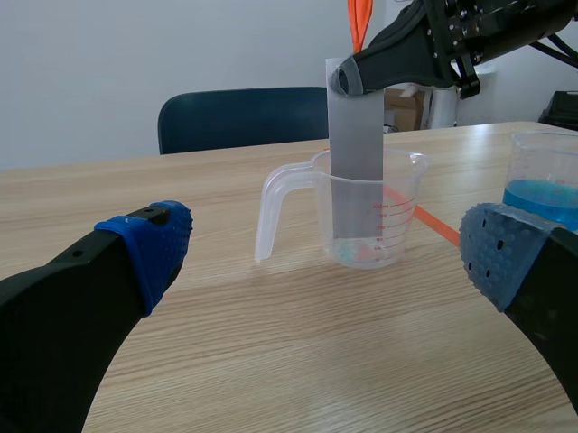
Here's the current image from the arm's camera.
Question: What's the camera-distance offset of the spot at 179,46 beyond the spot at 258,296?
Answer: ~1.143 m.

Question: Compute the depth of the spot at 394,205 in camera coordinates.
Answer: ~0.263 m.

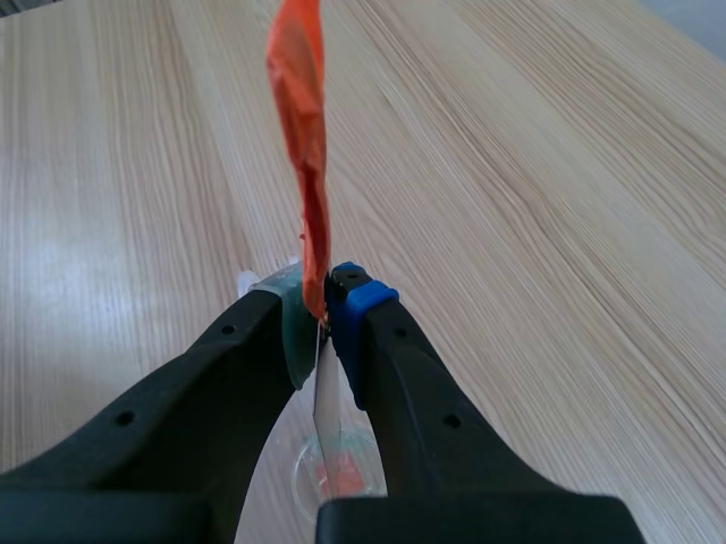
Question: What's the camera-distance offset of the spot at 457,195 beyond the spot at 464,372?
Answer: ~0.063 m.

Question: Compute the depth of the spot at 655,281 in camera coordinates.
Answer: ~0.260 m.

